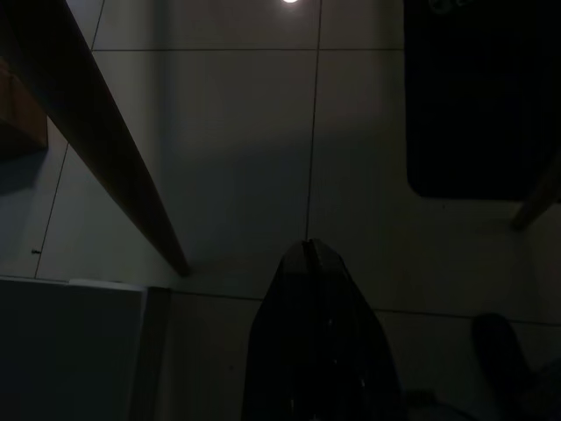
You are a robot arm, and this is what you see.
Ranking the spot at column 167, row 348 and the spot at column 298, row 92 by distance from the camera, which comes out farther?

spot at column 298, row 92

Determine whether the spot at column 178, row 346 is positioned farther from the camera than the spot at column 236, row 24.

no

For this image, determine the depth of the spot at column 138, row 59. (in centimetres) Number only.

83.2

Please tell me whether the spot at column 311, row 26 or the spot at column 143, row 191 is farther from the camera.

spot at column 311, row 26

